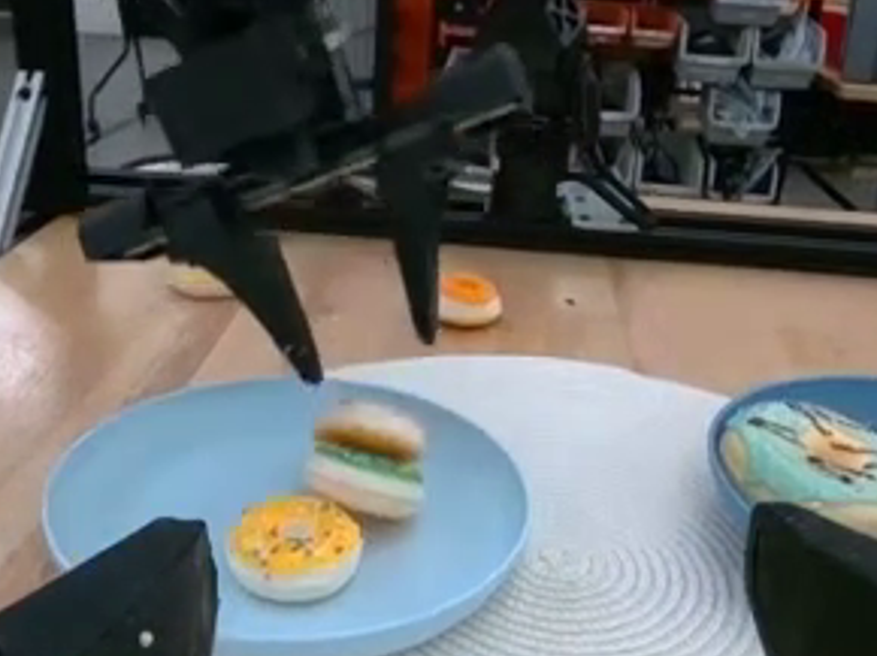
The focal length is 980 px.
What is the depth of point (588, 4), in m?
2.224
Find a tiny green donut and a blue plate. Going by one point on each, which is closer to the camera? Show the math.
Tiny green donut: at (815, 461), depth ≈ 37.3 cm
Blue plate: at (201, 448), depth ≈ 42.5 cm
Comparison: 37.3 < 42.5
Closer to the camera: tiny green donut
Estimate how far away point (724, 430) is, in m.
0.398
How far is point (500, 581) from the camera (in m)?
0.340
